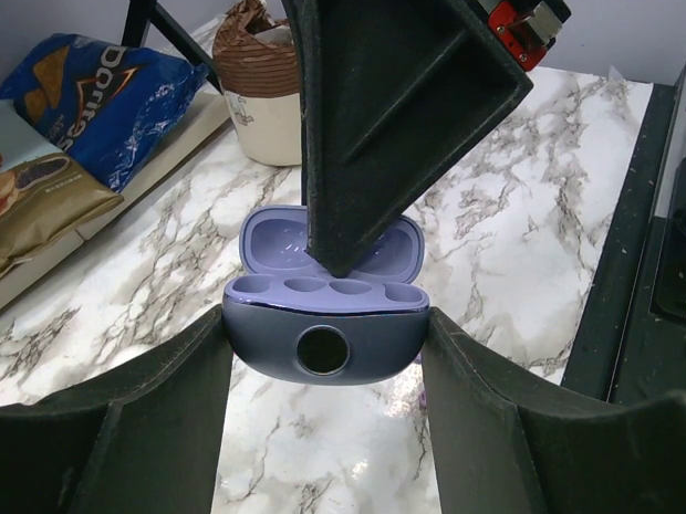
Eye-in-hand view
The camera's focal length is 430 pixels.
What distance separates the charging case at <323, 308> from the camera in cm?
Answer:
12.2 centimeters.
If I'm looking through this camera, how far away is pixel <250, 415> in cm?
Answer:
Estimated at 30.2 centimeters.
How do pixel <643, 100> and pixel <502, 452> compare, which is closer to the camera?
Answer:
Pixel <502, 452> is closer to the camera.
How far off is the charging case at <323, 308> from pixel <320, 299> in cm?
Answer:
Best guess: 0.5 centimeters.
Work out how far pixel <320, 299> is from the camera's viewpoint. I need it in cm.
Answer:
Maybe 12.7 centimeters.
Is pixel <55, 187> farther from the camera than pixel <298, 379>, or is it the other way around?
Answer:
Looks like pixel <55, 187>.
